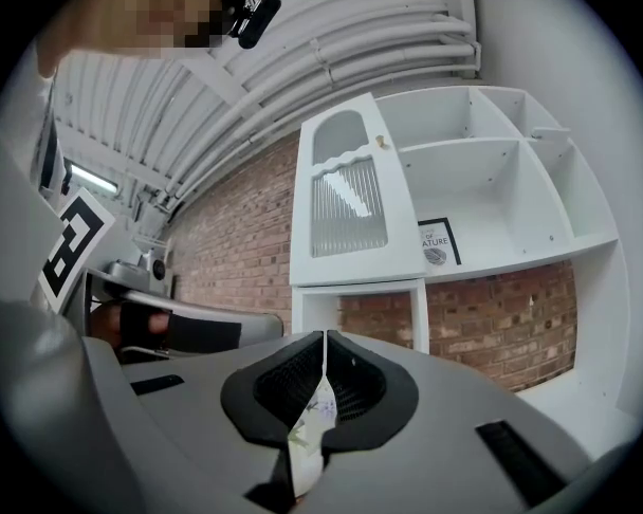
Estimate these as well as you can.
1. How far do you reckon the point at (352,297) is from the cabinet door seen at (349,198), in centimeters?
Approximately 40.0 centimeters
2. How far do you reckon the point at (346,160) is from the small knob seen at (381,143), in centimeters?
Approximately 10.1 centimeters
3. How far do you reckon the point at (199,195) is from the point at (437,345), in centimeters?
Approximately 281.2 centimeters
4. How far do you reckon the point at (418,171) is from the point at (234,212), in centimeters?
Approximately 130.9 centimeters
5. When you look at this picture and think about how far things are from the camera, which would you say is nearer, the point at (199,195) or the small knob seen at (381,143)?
The small knob seen at (381,143)
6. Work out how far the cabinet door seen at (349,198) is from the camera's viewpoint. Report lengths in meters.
Approximately 0.367 meters
